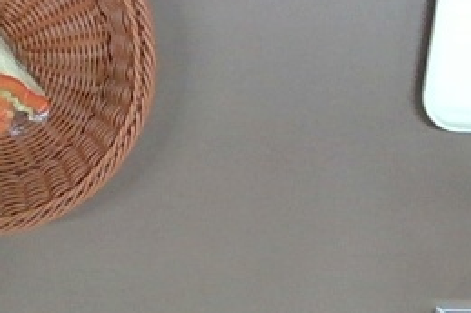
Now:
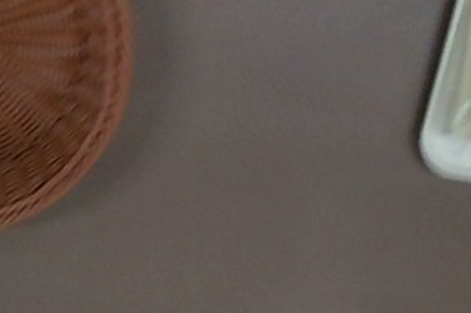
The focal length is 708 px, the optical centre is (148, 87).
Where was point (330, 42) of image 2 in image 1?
[330, 21]
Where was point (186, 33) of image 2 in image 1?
[199, 26]
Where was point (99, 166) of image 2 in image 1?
[131, 157]
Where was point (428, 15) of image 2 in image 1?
out of view
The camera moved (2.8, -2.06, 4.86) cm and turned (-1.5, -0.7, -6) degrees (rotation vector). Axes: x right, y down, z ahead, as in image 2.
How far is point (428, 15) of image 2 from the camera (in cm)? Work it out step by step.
In image 1: out of view, so can't triangulate
Depth ≈ 55.1 cm
